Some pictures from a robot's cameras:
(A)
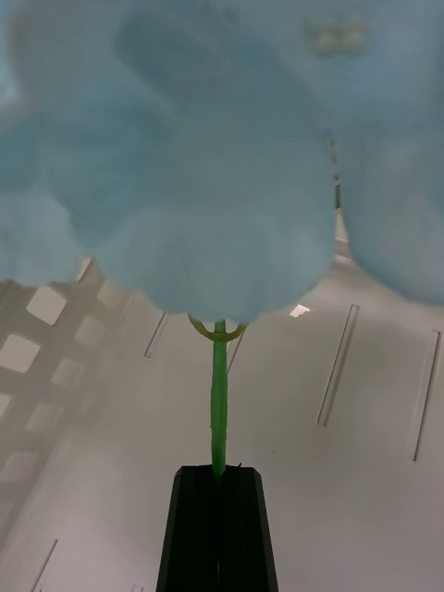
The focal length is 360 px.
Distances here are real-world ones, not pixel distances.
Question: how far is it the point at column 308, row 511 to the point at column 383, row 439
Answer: 0.053 meters

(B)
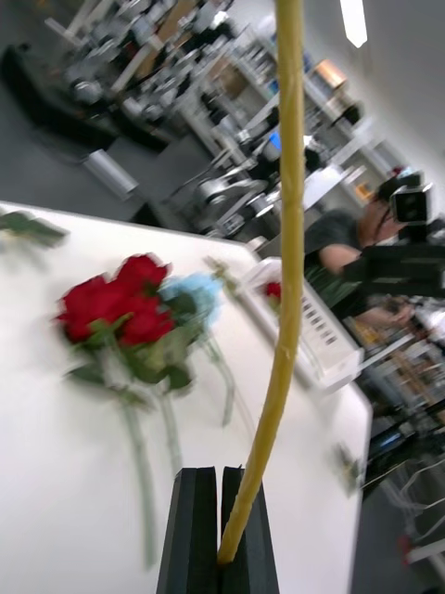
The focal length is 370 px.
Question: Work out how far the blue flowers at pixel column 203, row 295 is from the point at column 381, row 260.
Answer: 0.268 meters

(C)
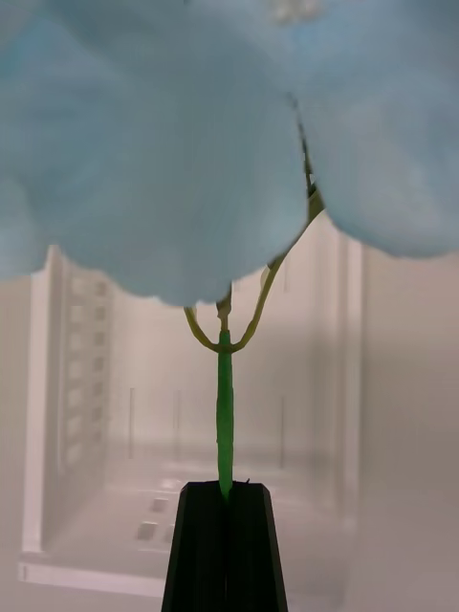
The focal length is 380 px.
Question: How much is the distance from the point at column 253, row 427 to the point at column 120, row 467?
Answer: 0.148 meters

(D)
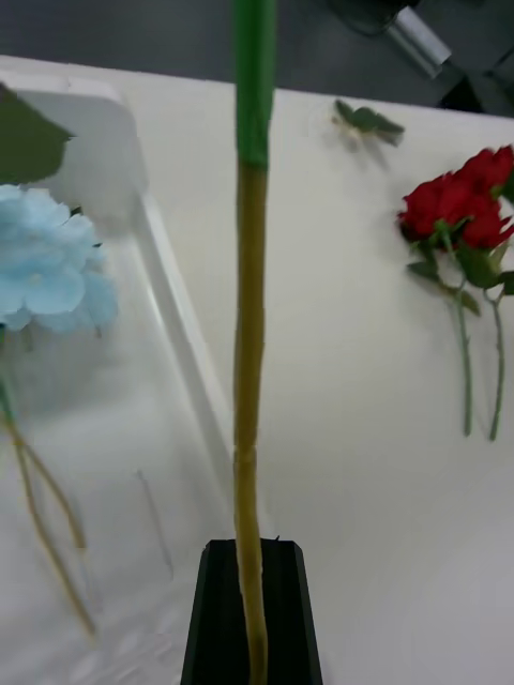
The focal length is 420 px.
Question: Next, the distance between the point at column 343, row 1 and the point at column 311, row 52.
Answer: 0.612 meters

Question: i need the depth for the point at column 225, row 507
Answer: 0.316 meters

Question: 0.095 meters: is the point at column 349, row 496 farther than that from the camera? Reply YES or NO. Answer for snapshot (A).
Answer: YES

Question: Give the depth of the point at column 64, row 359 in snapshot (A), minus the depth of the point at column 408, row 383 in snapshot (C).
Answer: -0.182 meters

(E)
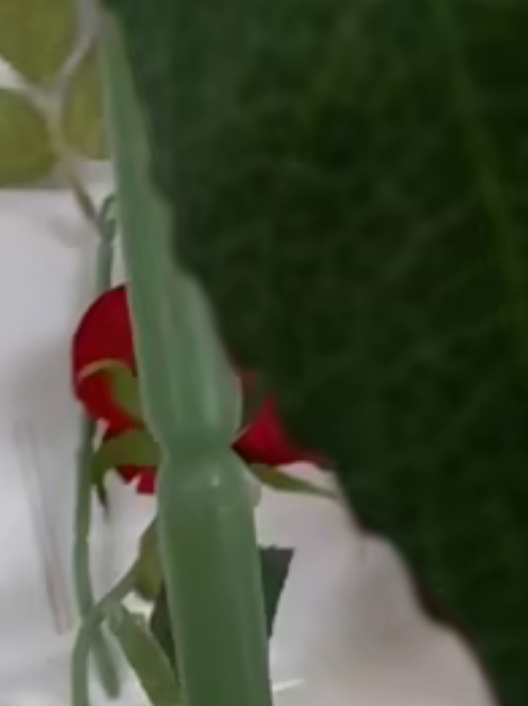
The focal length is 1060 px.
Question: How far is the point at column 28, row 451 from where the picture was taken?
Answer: 0.350 meters

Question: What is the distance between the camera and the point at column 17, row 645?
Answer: 0.358 meters

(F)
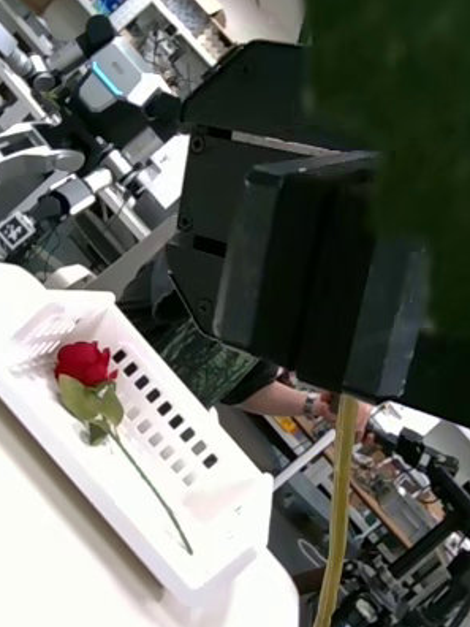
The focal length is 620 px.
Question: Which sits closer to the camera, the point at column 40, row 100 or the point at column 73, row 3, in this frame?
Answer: the point at column 40, row 100

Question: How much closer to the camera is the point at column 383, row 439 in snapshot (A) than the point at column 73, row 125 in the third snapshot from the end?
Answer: 0.080 meters

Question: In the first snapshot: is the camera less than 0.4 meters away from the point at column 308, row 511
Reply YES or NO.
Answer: YES

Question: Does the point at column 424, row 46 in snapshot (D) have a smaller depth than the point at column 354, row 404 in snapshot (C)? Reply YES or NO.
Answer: NO

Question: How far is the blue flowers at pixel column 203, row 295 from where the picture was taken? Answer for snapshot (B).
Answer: 0.588 meters

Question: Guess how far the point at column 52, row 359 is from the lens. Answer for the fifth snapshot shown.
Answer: 0.347 meters

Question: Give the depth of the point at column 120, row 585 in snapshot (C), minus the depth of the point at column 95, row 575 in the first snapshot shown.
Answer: 0.100 meters

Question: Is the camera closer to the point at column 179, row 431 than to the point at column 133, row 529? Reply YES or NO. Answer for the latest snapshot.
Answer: NO

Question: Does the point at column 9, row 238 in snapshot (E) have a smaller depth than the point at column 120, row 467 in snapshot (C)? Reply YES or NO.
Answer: YES

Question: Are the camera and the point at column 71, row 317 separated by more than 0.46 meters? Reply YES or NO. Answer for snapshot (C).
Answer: NO

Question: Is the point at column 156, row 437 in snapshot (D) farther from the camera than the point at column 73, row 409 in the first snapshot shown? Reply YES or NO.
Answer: YES

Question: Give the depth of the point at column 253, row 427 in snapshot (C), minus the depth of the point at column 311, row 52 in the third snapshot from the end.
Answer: -1.590 meters

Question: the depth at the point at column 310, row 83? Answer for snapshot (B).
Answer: 5.800 meters

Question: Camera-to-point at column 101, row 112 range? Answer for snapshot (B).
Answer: 2.909 meters

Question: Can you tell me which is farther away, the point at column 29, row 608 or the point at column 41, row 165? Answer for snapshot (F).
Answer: the point at column 41, row 165

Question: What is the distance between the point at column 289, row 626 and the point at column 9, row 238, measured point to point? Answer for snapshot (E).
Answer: 0.166 meters

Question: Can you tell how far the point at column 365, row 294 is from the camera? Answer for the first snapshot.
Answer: 0.222 meters

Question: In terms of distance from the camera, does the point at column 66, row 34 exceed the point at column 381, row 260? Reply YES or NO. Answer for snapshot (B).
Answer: YES

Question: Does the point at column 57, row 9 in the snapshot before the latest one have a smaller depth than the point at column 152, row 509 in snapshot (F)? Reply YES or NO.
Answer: YES

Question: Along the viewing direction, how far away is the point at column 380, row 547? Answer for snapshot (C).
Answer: 0.372 meters

